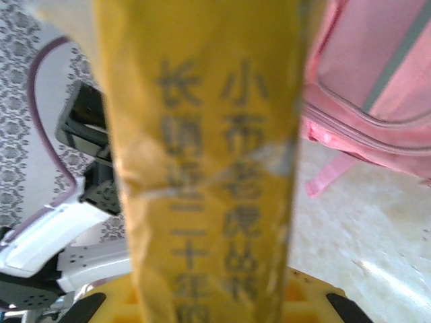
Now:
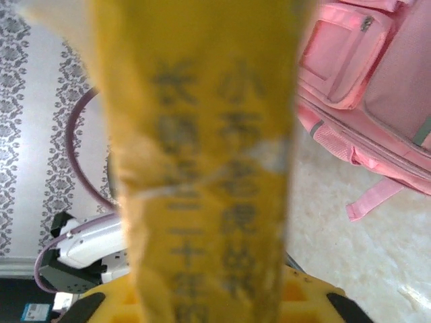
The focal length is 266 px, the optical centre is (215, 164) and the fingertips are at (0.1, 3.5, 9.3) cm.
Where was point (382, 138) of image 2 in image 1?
[335, 111]
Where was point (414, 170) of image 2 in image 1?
[364, 140]
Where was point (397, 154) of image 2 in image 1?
[348, 125]
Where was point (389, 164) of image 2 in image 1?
[342, 136]
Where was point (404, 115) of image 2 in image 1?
[354, 85]
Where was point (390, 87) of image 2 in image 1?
[341, 58]
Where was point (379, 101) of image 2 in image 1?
[331, 73]
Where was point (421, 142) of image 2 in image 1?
[370, 111]
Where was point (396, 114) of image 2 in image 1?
[346, 85]
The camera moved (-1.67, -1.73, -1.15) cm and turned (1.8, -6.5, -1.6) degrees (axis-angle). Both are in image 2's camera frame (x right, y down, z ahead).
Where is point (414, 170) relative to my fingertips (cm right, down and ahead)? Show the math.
Match in image 1: (364, 140)
Lens distortion: small
Corrected for the turn = (364, 140) rotated by (-1.8, 6.5, 1.6) degrees = (407, 152)
Parallax in y = 152 - 170 = -18 px
Pixels from centre = 152 - 164 = -12 px
Depth = (focal length · move down - pixels from centre · move ahead) / parallax = (266 · (-1.73) - (-12) · (-1.15)) / (-18) = (-460.18 - 13.8) / (-18) = -473.98 / (-18) = 26.3 cm
Right of the camera ≈ 20.0 cm
Down from the camera ≈ 0.6 cm
From the fingertips = (right, down, depth) - fingertips = (20.0, 0.6, 26.3) - (0.1, 3.5, 9.3) = (19.9, -2.9, 17.0) cm
If I closed now, would that point be between the fingertips? no
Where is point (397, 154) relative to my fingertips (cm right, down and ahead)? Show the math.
Match in image 1: (348, 125)
Lens distortion: small
Corrected for the turn = (348, 125) rotated by (-1.8, 6.5, 1.6) degrees = (389, 136)
Parallax in y = 136 - 154 = -18 px
Pixels from centre = 136 - 164 = -28 px
Depth = (focal length · move down - pixels from centre · move ahead) / parallax = (266 · (-1.73) - (-28) · (-1.15)) / (-18) = (-460.18 - 32.2) / (-18) = -492.38 / (-18) = 27.4 cm
Right of the camera ≈ 19.0 cm
Down from the camera ≈ -1.0 cm
From the fingertips = (right, down, depth) - fingertips = (19.0, -1.0, 27.4) - (0.1, 3.5, 9.3) = (18.9, -4.5, 18.1) cm
If I closed now, would that point be between the fingertips? no
